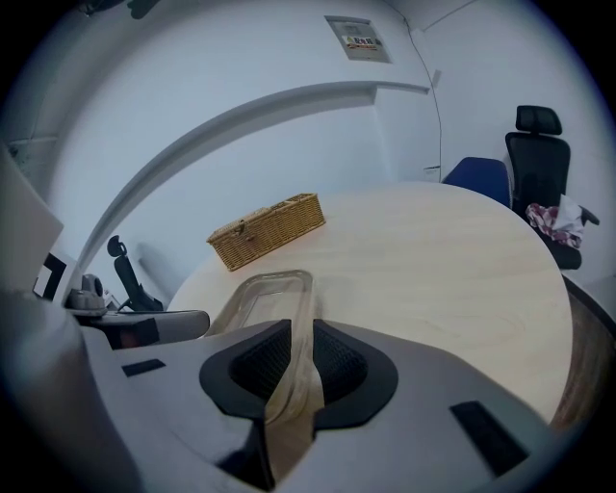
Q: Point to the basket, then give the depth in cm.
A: column 268, row 230, 34.4 centimeters
